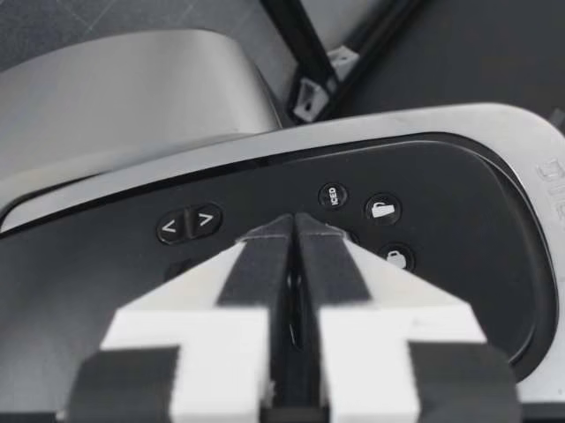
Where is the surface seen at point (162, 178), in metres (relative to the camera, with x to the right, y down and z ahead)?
(-0.045, -0.010, 0.185)

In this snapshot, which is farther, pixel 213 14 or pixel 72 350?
pixel 213 14

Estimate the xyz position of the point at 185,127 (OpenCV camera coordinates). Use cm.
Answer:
(-4.1, -2.9, 20.1)

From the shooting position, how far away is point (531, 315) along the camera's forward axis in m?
0.16

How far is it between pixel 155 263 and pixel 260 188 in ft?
0.13

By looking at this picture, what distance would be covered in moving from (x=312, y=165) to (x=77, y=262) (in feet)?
0.27

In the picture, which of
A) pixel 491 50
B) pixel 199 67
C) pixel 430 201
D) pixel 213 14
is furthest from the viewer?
pixel 491 50

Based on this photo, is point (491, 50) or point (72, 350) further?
point (491, 50)

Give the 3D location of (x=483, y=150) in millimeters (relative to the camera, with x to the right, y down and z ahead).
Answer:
(56, -18, 173)

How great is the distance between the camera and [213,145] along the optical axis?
0.611 ft

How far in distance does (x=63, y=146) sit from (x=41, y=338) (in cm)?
6.8

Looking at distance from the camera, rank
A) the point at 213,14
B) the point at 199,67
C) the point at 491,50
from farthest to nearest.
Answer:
the point at 491,50 > the point at 213,14 > the point at 199,67

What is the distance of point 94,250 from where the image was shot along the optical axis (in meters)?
0.18

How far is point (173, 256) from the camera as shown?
0.570 ft

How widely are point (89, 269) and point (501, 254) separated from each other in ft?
0.41

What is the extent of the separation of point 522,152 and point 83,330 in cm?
14.6

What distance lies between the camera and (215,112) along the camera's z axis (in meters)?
0.21

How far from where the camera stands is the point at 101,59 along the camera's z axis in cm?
21.9

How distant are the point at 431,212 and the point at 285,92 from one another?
1.098 feet

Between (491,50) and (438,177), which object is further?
(491,50)

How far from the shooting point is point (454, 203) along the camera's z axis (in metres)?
0.17

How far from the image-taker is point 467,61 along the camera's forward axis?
0.47 m

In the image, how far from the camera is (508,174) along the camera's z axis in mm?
170
